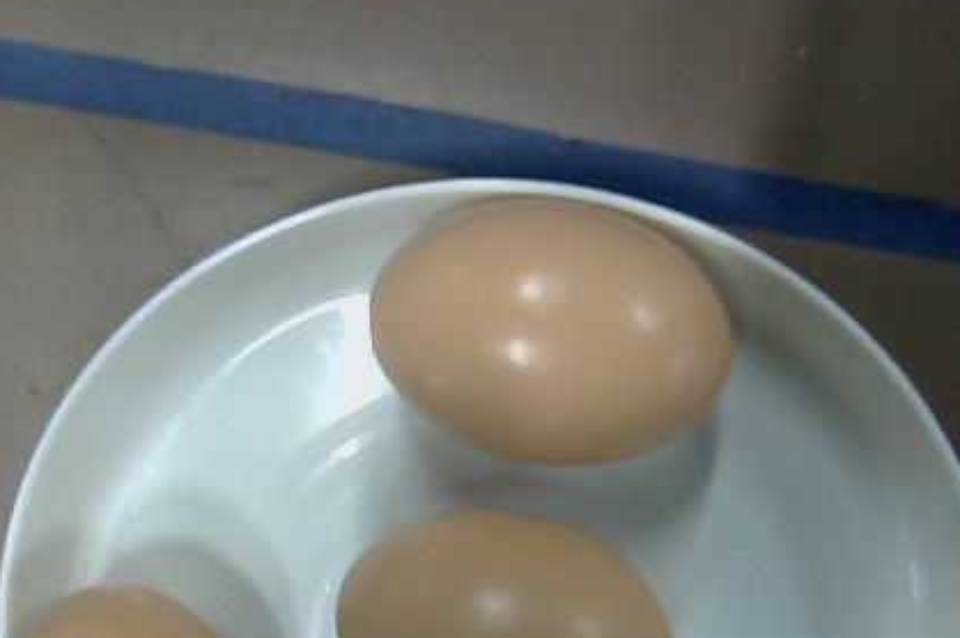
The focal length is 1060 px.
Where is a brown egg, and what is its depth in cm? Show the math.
Position in the image: (552, 329)
Edges: (373, 330), (731, 330)
Size in pixels = 731 - 373 = 358 px
Real size ≈ 5.9 cm
Distance from the camera = focal length · real size / size in pixels = 1060 · 5.9 / 358 = 17.5 cm
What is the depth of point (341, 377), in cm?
19.7
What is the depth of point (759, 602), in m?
0.205
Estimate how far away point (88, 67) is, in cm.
18.9
